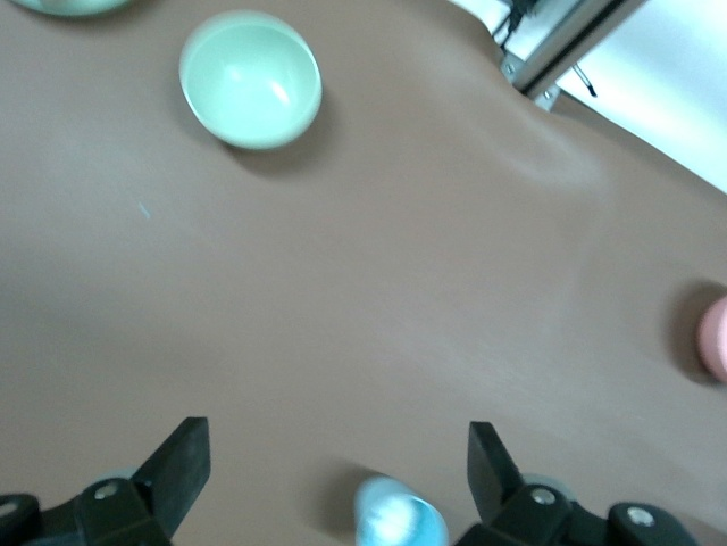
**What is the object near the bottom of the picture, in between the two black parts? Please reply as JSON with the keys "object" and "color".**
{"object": "cup", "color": "light blue"}

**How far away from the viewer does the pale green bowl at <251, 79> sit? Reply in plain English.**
It's roughly 47.2 cm from the lens.

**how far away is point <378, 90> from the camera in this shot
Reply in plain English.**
Maybe 50.8 cm.

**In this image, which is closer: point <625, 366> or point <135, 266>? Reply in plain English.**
Point <135, 266>, I think.

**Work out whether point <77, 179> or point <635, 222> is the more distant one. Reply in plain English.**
Point <635, 222>, by depth.

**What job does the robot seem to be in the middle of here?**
It seems to be handling or arranging tableware, though nothing is clearly being held yet.

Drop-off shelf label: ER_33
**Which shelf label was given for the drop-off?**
ER_33

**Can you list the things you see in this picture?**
Green bowl, partly visible green dish, blue cup, pink rounded object, black gripper fingers, metal bar, brownish surface

